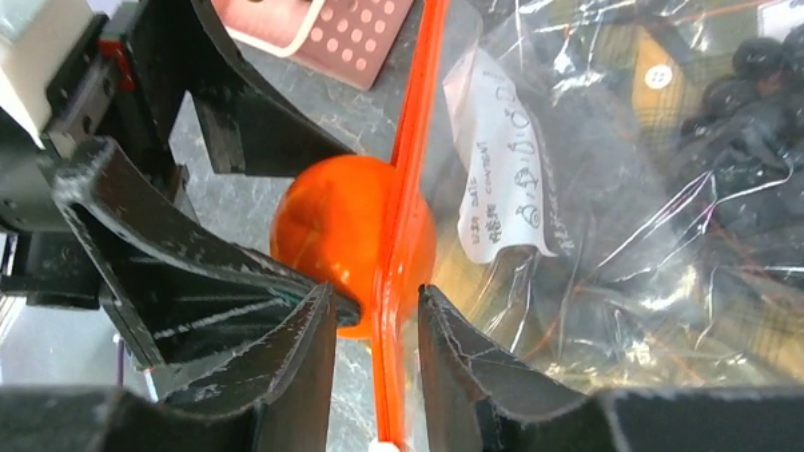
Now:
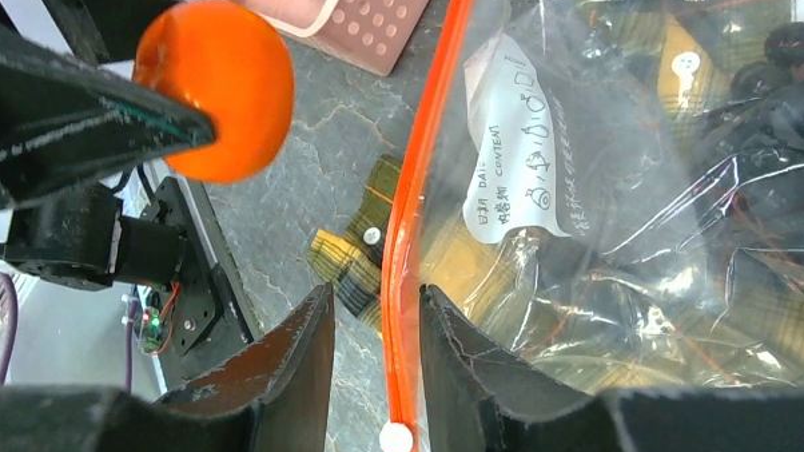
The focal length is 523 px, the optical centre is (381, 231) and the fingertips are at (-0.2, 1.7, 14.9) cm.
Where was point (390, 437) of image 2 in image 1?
out of view
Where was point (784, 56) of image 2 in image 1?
[752, 71]
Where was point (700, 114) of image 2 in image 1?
[674, 127]
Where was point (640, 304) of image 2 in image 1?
[625, 321]
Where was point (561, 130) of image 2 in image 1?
[542, 146]
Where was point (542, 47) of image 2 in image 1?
[519, 61]
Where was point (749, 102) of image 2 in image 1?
[720, 117]
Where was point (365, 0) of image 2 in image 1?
[342, 17]
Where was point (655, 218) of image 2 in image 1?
[636, 234]
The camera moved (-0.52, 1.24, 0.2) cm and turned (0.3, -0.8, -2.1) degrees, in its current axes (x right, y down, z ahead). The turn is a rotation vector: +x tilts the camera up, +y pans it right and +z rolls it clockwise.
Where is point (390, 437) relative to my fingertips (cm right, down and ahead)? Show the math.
Match in image 1: out of view, so can't triangulate
Depth: about 24.7 cm
Right of the camera = (x - centre x) * depth / focal length = (390 - 381) * 24.7 / 523 = 0.4 cm
Down from the camera = (y - centre y) * depth / focal length = (437 - 231) * 24.7 / 523 = 9.7 cm
From the fingertips = (right, down, depth) - fingertips = (0.4, 9.7, 24.7) - (-0.2, 1.7, 14.9) = (0.6, 8.0, 9.8) cm
Is that point where the fingertips would close? no
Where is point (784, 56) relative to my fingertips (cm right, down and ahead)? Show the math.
Match in image 1: (752, 71)
Lens distortion: small
Corrected for the turn = (752, 71) rotated by (-0.3, 0.8, 2.1) degrees = (768, 86)
Parallax in y = 86 - 56 = 30 px
Pixels from centre = 86 - 231 = -145 px
Depth = (focal length * move down - pixels from centre * move ahead) / parallax = (523 * 1.24 - (-145) * 0.2) / 30 = (648.52 - (-29)) / 30 = 677.52 / 30 = 22.6 cm
Right of the camera: about 17.6 cm
Down from the camera: about -7.7 cm
From the fingertips = (right, down, depth) - fingertips = (17.6, -7.7, 22.6) - (-0.2, 1.7, 14.9) = (17.8, -9.4, 7.7) cm
Is that point where the fingertips would close? no
